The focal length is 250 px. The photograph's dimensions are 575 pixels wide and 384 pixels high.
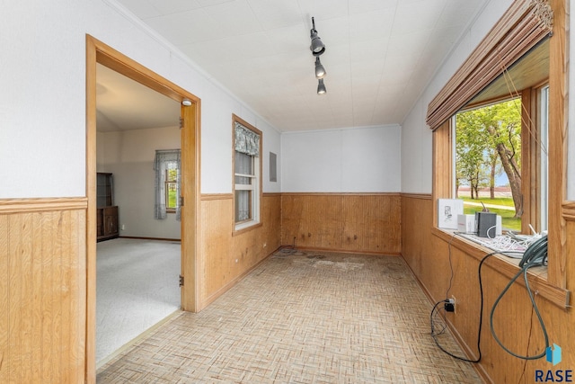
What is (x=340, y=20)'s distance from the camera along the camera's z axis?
1.78 metres

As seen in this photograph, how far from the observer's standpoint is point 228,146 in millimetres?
3104

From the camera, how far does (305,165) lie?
5172mm

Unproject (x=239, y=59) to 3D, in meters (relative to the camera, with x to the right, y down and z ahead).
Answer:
(-0.46, -1.26, 2.35)

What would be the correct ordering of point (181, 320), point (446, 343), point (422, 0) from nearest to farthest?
point (422, 0), point (446, 343), point (181, 320)

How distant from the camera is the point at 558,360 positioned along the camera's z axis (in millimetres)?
993

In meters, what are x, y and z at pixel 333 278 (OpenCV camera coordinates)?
(0.64, 1.19, 3.40)

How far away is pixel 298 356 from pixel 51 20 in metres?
2.55

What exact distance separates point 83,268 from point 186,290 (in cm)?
119

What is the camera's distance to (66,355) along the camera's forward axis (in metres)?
1.37

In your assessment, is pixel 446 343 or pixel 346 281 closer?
pixel 446 343

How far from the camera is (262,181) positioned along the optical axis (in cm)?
434

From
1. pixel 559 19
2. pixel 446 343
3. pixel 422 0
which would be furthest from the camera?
pixel 446 343

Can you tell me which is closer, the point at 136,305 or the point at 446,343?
the point at 446,343

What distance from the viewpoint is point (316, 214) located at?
508 centimetres

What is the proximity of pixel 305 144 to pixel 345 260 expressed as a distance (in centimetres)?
245

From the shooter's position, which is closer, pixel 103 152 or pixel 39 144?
pixel 39 144

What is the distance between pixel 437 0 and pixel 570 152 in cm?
126

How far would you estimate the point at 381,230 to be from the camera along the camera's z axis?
4738 millimetres

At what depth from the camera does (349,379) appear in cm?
159

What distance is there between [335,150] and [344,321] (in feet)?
11.3

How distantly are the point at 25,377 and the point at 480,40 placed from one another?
327cm

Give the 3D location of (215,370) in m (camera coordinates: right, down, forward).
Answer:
(-0.49, 1.21, 1.67)
